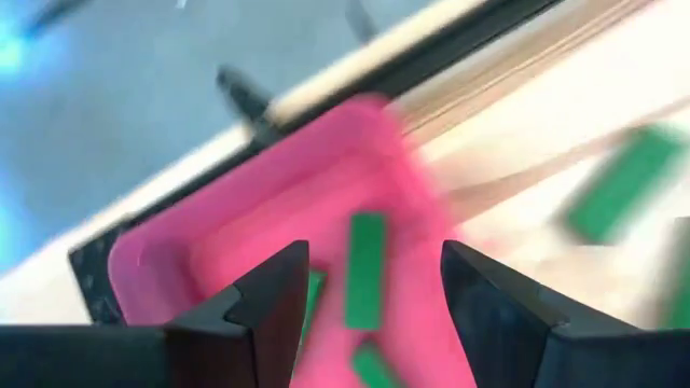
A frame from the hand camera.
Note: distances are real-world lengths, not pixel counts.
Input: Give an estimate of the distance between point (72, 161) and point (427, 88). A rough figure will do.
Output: roughly 129 cm
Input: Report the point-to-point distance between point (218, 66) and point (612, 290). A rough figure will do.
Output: roughly 107 cm
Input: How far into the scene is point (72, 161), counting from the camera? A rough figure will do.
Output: roughly 112 cm
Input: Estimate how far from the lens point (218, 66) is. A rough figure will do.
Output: roughly 102 cm
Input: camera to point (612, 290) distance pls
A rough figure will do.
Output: roughly 20 cm
